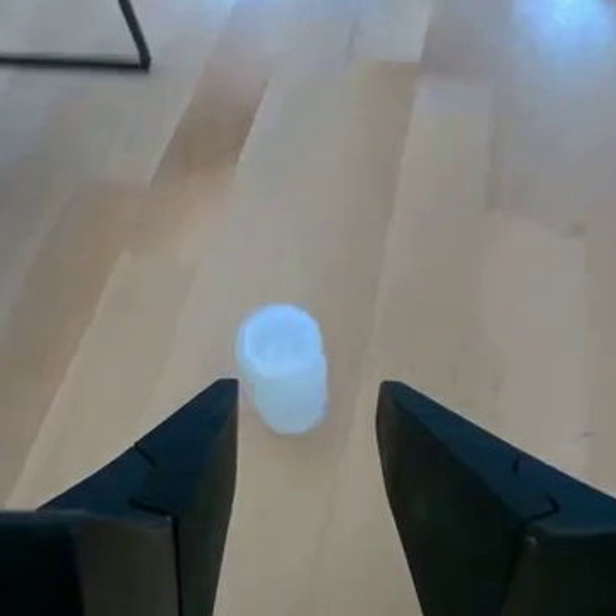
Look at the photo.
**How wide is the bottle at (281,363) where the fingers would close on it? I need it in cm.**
about 3.3 cm

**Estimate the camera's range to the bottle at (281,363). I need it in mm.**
about 195 mm

